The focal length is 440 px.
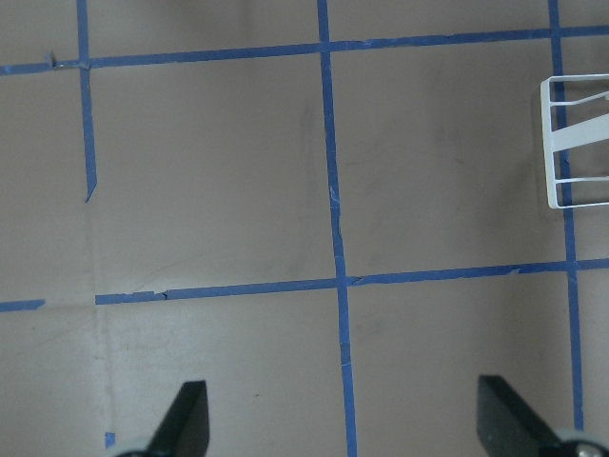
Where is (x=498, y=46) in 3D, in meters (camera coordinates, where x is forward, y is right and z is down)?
(0.450, 0.195, -0.186)

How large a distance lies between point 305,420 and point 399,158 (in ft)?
0.935

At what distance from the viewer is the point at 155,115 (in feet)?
1.470

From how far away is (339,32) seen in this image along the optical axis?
44.8cm

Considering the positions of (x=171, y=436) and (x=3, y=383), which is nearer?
(x=171, y=436)

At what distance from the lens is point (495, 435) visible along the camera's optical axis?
131 millimetres

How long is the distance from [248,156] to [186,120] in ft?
0.240

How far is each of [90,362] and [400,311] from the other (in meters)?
0.321

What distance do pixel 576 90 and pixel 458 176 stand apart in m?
0.149

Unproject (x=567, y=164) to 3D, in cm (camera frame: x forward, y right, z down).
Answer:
(45.2, 26.7, -6.6)

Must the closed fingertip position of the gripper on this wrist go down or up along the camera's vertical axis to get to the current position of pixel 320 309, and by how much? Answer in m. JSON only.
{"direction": "down", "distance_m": 0.026}

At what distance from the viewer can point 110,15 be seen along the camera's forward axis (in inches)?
17.54

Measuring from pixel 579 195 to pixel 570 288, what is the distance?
96 mm

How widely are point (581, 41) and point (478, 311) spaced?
0.297 m

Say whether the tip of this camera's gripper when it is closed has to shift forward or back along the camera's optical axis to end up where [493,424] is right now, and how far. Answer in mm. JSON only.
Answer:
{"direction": "back", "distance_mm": 28}

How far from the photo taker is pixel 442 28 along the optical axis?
44.9cm

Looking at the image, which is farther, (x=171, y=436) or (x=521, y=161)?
(x=521, y=161)

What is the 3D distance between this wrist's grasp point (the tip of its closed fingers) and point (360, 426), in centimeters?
33.3

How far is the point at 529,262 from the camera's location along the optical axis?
17.89 inches

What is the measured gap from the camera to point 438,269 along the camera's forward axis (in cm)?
45.4

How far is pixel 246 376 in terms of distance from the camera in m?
0.454

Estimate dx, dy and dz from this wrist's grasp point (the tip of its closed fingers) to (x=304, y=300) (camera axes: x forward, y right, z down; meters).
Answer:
(0.293, -0.014, 0.016)

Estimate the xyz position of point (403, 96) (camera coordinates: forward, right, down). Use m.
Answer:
(0.450, 0.099, -0.134)

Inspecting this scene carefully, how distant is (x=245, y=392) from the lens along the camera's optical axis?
0.454 metres

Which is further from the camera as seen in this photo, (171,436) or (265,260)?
(265,260)
